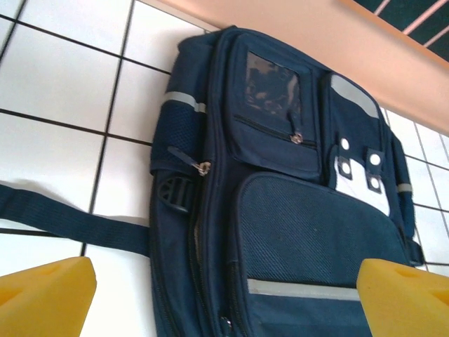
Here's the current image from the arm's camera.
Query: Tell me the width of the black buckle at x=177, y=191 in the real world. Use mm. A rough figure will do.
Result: 31 mm.
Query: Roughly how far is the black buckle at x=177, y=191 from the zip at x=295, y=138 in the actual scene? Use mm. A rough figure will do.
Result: 144 mm.
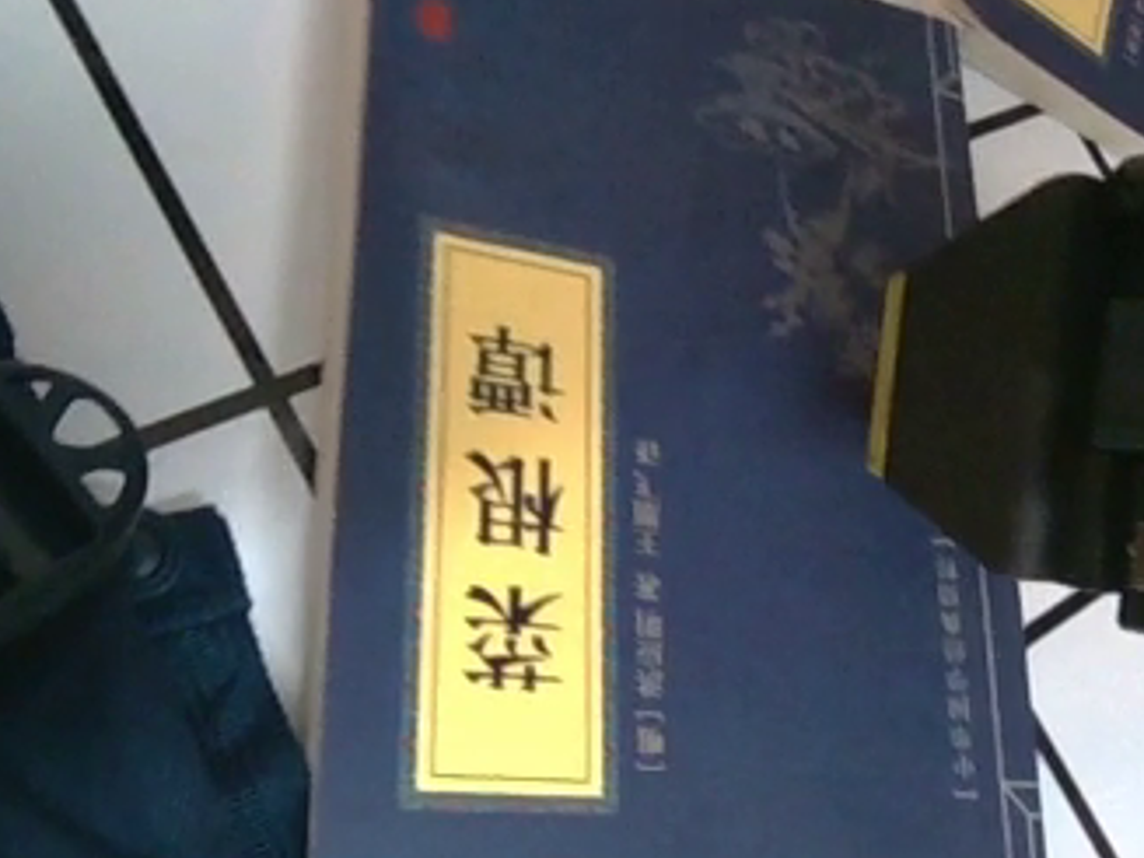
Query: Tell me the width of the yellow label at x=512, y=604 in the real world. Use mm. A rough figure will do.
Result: 29 mm.
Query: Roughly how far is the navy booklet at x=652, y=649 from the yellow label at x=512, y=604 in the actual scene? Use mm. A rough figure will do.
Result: 24 mm.
